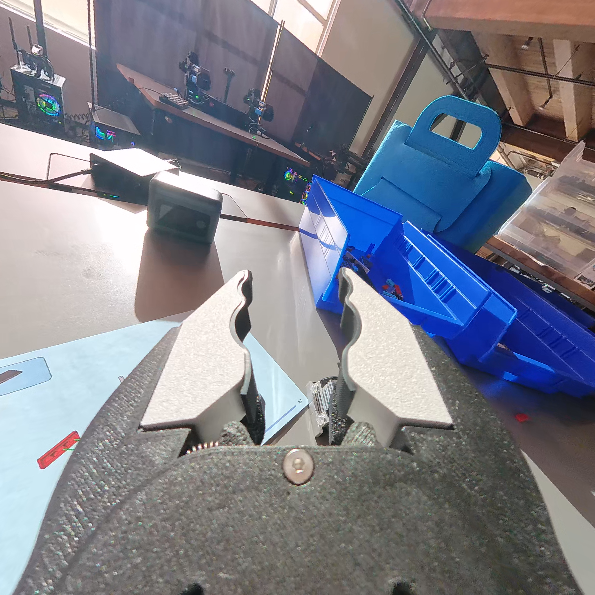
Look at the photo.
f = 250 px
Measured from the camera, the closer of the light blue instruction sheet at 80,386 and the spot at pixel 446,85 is the light blue instruction sheet at 80,386.
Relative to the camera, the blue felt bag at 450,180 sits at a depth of 519 mm.
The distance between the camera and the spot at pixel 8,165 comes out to 276 mm.
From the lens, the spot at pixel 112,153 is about 350 mm away.
